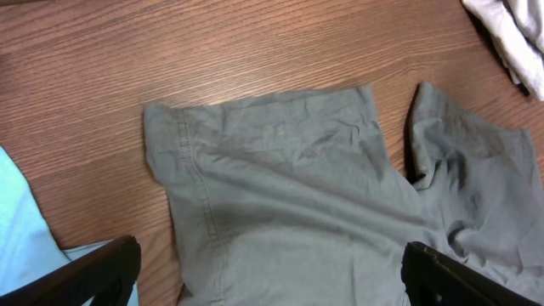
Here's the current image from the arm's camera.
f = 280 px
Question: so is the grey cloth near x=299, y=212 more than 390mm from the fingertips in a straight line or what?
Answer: no

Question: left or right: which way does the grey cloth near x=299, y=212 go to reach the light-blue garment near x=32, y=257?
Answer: left

